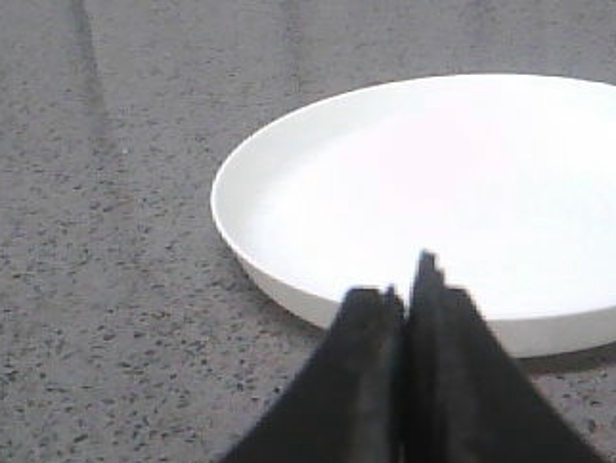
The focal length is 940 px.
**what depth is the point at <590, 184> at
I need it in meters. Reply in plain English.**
0.342m or so.

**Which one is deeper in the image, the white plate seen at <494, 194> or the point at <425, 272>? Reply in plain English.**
I think the white plate seen at <494, 194>.

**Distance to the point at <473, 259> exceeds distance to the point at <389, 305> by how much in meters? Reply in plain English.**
Roughly 0.186m.

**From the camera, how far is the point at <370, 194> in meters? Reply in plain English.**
Close to 0.349m.

